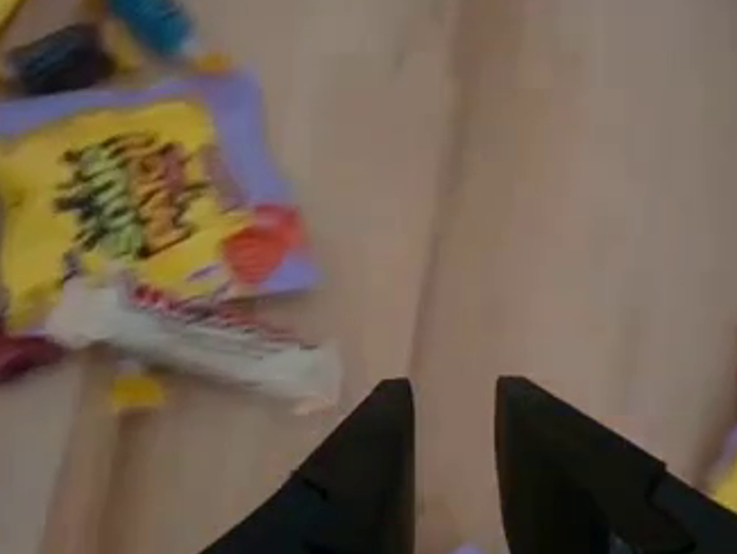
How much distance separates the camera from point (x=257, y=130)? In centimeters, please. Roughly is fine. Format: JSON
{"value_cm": 23}

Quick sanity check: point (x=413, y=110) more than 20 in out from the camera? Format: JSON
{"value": false}

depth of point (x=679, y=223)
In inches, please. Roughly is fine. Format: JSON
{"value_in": 10}

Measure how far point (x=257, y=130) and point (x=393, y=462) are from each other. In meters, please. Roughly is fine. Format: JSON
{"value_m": 0.17}

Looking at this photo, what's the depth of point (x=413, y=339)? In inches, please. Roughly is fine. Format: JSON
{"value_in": 9}

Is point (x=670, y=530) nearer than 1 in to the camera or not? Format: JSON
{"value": false}

